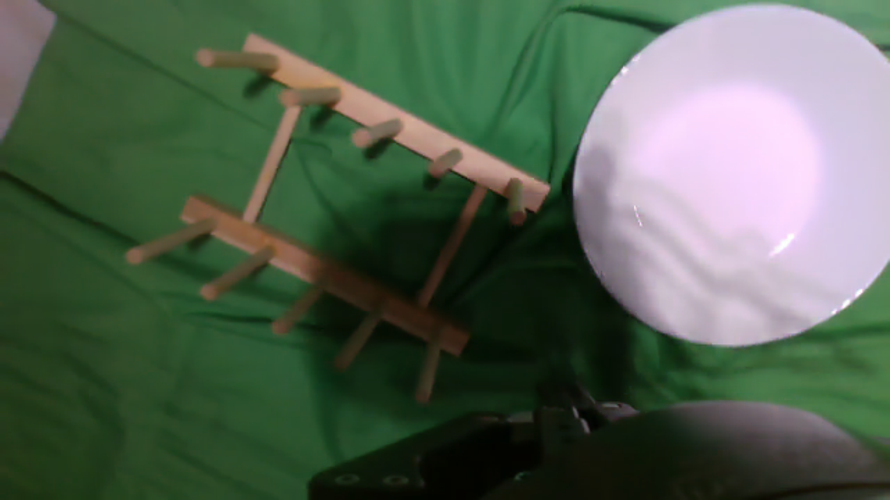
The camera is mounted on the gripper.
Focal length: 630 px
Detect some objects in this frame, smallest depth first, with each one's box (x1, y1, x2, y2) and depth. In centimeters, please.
wooden dish rack: [127, 35, 549, 403]; 40.1 cm
white plate: [573, 6, 890, 346]; 40.9 cm

